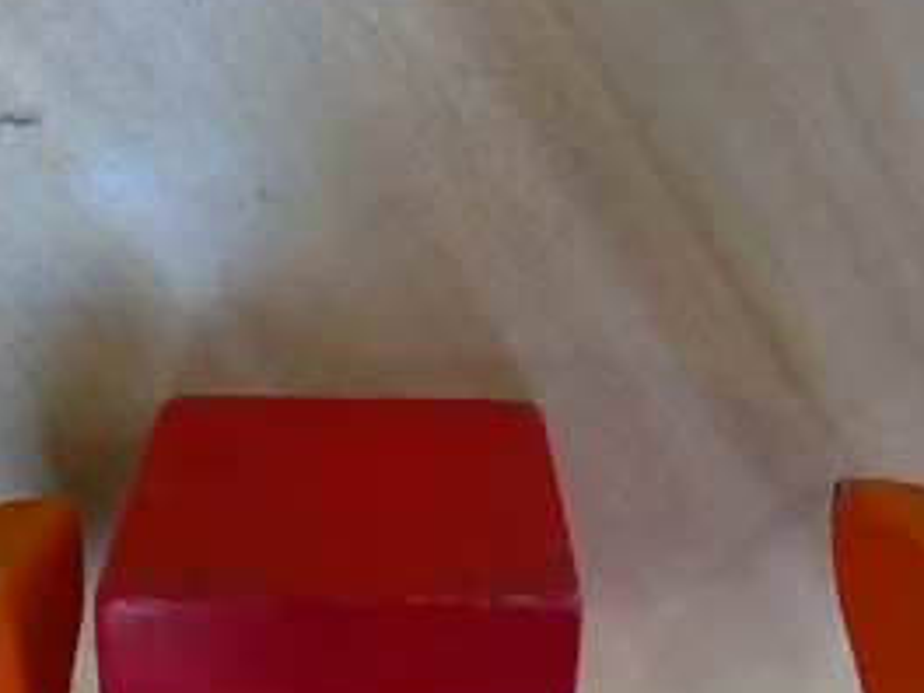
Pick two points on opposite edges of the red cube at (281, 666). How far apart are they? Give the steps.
Real span: about 3.9 cm
Edge pixels: (99, 685), (579, 636)
Apparent span = sqrt((579 - 99)^2 + (685 - 636)^2) = 482 px
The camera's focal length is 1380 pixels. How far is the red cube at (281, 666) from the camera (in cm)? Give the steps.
Depth = focal length * real span / apparent span = 1380 * 3.9 / 482 = 11.2 cm
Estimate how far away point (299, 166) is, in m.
0.136
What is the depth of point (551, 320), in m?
0.143
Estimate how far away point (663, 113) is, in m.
0.133
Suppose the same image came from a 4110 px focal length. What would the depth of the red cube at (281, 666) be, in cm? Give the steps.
Depth = focal length * real span / apparent span = 4110 * 3.9 / 482 = 33.3 cm
